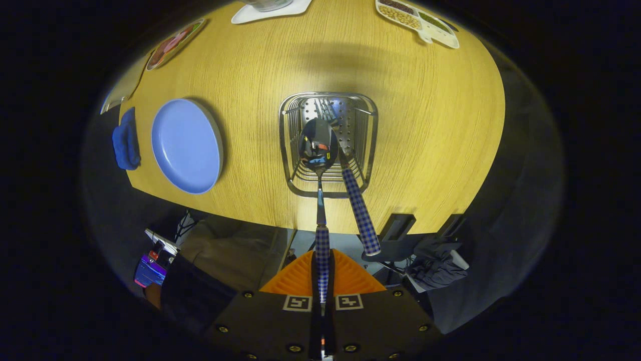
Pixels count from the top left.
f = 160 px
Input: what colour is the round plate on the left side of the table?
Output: the round plate is light blue.
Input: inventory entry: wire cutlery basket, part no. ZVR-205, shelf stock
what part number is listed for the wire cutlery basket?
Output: it's ZVR-205
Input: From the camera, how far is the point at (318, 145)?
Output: 0.142 m
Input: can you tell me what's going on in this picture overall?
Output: it's a wide fisheye view looking down at a light wooden table with a wire basket, some cutlery and a few dishes on it. a gripper with orange parts comes in from the bottom, with a checkered-handled spoon held up over the basket. the edges of the image are dark.
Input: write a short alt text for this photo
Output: a gripper holding a spoon with a checkered handle over a wire basket on a wooden table.
